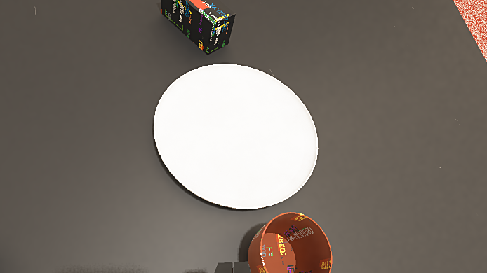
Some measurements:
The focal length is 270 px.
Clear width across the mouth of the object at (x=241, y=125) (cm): 20.4 cm
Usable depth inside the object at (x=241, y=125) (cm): 1.2 cm
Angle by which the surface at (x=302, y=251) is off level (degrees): 81 deg
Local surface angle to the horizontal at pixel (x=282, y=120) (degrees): 0 deg
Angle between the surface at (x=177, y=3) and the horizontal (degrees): 90 deg
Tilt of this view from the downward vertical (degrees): 33 deg
